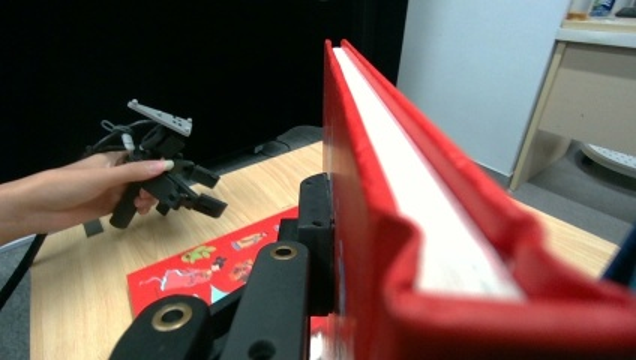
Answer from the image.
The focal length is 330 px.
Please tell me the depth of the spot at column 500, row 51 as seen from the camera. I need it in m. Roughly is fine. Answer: 1.4m
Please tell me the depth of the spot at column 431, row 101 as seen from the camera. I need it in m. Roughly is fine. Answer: 1.7m
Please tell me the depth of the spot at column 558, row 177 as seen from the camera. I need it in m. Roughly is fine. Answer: 1.6m
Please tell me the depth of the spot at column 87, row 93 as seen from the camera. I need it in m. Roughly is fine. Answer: 1.1m
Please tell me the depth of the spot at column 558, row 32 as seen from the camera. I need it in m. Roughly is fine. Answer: 1.2m
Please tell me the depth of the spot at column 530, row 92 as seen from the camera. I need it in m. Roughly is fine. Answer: 1.3m
